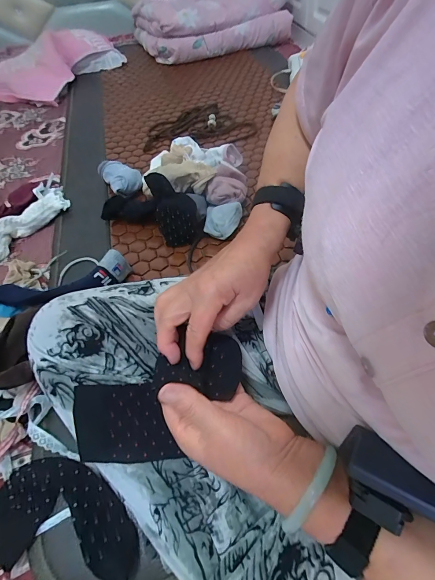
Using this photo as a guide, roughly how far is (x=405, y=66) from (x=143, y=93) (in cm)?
109.6

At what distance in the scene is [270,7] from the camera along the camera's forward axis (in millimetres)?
1085

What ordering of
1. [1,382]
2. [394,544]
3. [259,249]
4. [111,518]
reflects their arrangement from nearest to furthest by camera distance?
[394,544] → [259,249] → [111,518] → [1,382]

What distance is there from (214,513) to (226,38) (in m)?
1.394

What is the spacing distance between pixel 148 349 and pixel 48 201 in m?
0.488

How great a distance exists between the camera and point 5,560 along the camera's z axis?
0.379 metres

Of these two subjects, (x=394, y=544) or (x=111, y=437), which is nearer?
(x=394, y=544)

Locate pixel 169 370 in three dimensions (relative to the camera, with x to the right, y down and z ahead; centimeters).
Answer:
(-4.5, 7.6, 32.0)

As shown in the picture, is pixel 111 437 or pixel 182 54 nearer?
pixel 111 437

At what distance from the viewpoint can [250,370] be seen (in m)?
0.373

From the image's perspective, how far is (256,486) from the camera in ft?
0.848

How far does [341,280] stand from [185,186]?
502mm

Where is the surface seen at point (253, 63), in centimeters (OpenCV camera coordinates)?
(13.6, -82.4, 104.4)

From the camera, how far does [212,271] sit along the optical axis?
0.986 feet

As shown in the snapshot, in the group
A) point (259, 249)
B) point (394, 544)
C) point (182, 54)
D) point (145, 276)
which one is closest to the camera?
point (394, 544)

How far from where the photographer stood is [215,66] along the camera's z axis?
3.543 ft

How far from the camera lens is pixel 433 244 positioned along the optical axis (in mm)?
135

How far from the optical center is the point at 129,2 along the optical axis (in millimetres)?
1325

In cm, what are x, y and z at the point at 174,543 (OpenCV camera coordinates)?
(-4.0, 25.2, 34.3)

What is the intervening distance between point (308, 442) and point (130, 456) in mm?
178

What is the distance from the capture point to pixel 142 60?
46.61 inches

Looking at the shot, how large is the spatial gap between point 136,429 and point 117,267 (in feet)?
0.904

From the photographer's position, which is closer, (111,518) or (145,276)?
(111,518)
